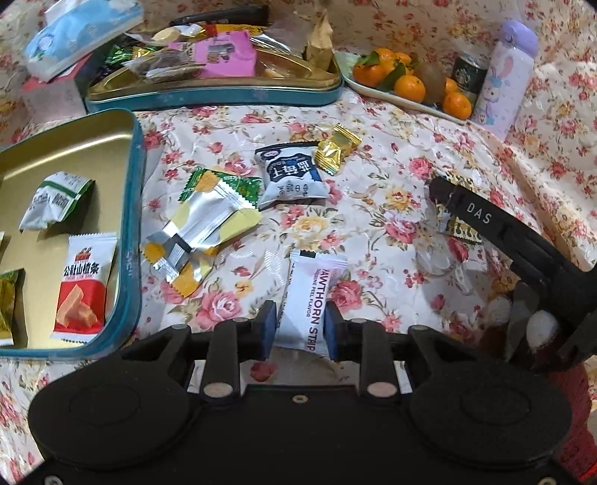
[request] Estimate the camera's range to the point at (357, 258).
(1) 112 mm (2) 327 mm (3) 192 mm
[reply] (3)
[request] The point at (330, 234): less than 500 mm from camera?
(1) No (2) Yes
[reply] (2)
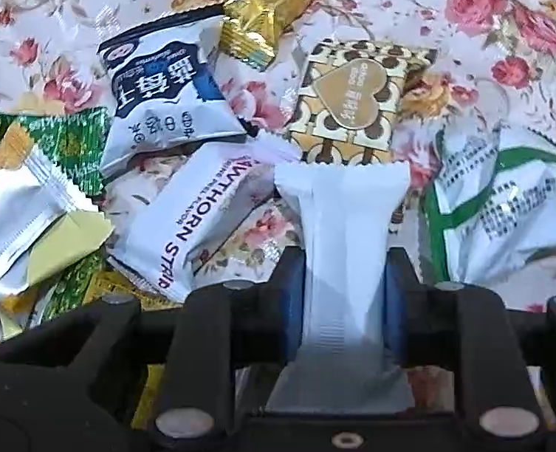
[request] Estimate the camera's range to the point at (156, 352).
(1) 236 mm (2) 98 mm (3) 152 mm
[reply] (2)
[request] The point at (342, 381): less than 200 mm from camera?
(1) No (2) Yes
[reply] (2)
